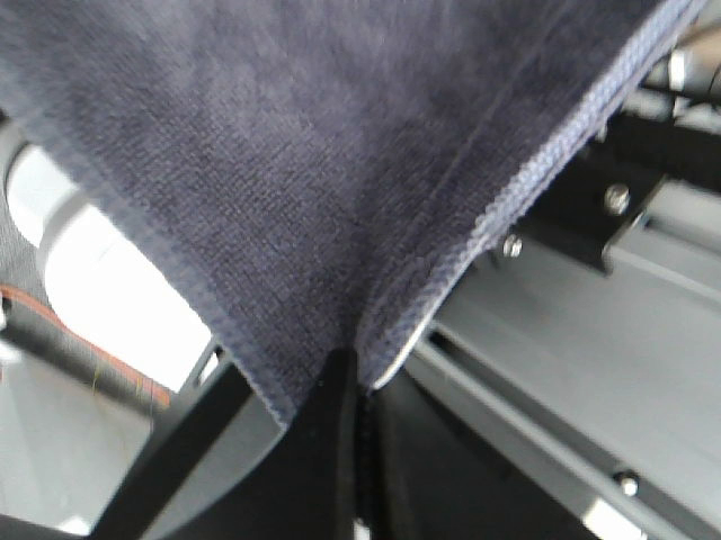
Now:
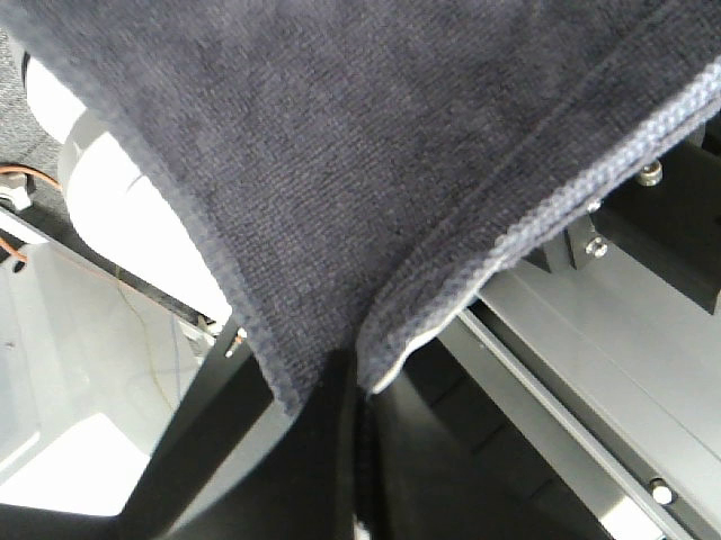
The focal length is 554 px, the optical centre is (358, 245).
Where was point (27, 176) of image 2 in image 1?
[3, 294]
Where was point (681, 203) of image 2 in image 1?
[572, 189]
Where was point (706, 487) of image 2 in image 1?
[663, 462]
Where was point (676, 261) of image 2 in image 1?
[576, 235]
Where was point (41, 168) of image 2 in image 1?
[18, 285]
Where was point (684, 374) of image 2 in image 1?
[622, 358]
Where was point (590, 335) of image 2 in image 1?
[537, 341]
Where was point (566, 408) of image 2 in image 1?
[530, 419]
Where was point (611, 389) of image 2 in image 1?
[562, 386]
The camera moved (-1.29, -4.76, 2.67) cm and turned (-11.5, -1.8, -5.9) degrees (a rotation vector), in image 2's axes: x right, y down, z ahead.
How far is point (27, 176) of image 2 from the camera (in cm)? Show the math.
Match in image 1: (3, 294)
Lens distortion: small
With the camera's turn undone = (3, 294) rotated by (11.5, 1.8, 5.9) degrees = (27, 147)
Disparity in y = 147 − 176 = -29 px
Pixels from centre = 147 − 245 = -98 px
Depth = (focal length × move down − pixels from centre × move ahead) / disparity = (554 × (-4.76) − (-98) × 2.67) / (-29) = (-2637.04 − (-261.66)) / (-29) = -2375.38 / (-29) = 81.9 cm
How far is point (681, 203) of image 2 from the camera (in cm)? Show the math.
Match in image 1: (572, 189)
Lens distortion: small
With the camera's turn undone = (572, 189) rotated by (11.5, 1.8, 5.9) degrees = (612, 96)
Disparity in y = 96 − 203 = -107 px
Pixels from centre = 96 − 245 = -149 px
Depth = (focal length × move down − pixels from centre × move ahead) / disparity = (554 × (-4.76) − (-149) × 2.67) / (-107) = (-2637.04 − (-397.83)) / (-107) = -2239.21 / (-107) = 20.9 cm
